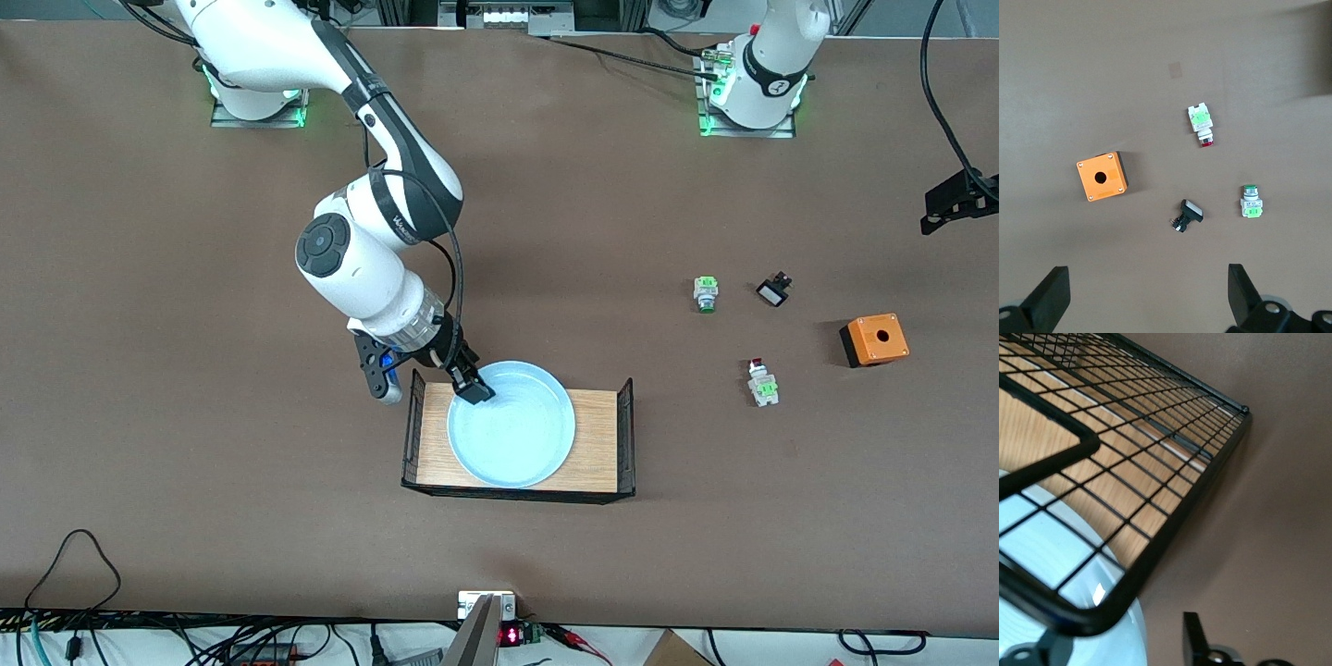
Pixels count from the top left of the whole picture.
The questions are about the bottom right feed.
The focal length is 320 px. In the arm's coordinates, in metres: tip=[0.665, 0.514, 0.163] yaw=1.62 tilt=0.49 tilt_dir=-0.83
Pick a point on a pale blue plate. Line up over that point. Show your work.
Pale blue plate: pixel (1036, 540)
Going straight down, the gripper lands at: (1129, 628)
Offset right in the picture ≈ -0.051 m
Offset up in the picture ≈ 0.042 m
Picture right, in the arm's axes = (cos(yaw), sin(yaw)) = (cos(1.62), sin(1.62)) = (-0.049, 0.999)
Picture up, in the arm's axes = (-sin(yaw), cos(yaw)) = (-0.999, -0.049)
Move = offset right · picture right + offset up · picture up = -0.051 · (-0.049, 0.999) + 0.042 · (-0.999, -0.049) = (-0.039, -0.053) m
New position = tip + move = (0.665, 0.514) + (-0.039, -0.053) = (0.626, 0.461) m
Distance to move = √((-0.039)² + (-0.053)²) = 0.066 m
Lined up already (within 0.02 m)? 0.066 ≥ 0.02, so no
